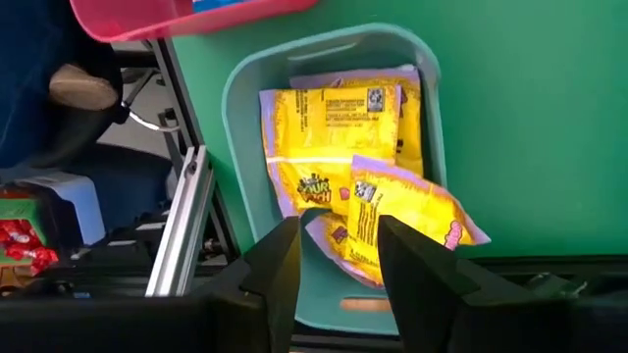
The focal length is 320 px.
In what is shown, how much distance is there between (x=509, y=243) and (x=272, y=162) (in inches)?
6.01

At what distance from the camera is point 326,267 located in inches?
8.27

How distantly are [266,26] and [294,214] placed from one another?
0.119 metres

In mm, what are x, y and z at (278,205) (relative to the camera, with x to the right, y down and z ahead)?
(-21, 18, 195)

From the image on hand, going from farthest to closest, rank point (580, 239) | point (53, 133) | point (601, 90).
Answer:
point (53, 133)
point (580, 239)
point (601, 90)

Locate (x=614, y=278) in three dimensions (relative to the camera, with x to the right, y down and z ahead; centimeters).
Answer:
(15.6, 5.4, 16.3)

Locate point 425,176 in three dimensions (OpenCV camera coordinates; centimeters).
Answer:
(6.4, 0.0, 18.1)

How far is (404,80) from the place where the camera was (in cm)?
16.7

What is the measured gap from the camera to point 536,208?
183mm

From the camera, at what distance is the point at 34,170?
2.313ft

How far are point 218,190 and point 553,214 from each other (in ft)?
0.748

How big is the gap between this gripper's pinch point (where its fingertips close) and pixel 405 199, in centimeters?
6.2

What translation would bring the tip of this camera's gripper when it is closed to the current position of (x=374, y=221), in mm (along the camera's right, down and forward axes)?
(22, 6, 59)

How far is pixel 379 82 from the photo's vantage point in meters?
0.173

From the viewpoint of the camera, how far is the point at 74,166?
28.35 inches

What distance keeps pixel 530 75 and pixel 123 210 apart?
787 millimetres

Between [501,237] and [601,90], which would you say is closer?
[601,90]

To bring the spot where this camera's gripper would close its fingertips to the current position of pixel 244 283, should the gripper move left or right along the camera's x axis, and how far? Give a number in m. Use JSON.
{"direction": "left", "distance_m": 0.023}

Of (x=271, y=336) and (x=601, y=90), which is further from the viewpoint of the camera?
(x=601, y=90)

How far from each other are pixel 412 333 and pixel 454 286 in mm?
30

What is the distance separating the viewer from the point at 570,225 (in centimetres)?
17.9

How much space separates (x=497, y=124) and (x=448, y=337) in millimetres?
147

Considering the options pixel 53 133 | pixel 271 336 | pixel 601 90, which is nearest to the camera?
pixel 271 336

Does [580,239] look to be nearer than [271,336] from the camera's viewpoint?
No

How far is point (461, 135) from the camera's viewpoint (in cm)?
18.4

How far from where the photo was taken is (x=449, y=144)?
0.617 feet

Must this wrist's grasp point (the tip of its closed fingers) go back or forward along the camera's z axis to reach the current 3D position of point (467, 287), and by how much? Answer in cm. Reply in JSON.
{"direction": "back", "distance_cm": 4.9}
